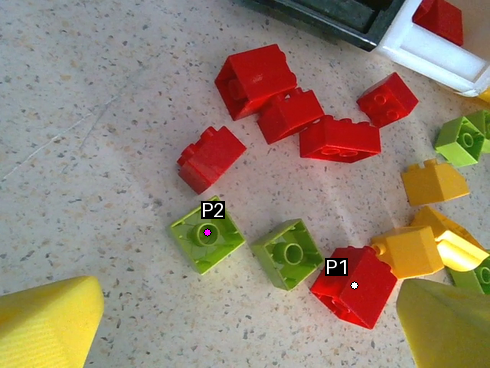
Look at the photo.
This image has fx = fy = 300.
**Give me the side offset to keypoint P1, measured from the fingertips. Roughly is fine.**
6 cm to the right.

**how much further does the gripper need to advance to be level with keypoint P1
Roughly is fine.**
7 cm.

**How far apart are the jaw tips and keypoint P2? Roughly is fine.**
8 cm.

